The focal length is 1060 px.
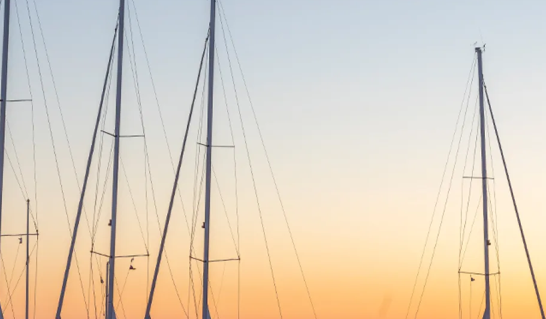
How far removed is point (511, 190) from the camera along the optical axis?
53.6 m

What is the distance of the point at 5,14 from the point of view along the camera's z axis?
129ft

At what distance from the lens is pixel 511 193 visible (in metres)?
53.5

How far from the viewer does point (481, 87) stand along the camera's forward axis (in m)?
53.7

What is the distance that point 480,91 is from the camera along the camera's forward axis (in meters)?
53.6

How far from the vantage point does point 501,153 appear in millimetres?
53793

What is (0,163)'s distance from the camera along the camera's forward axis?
37.4m
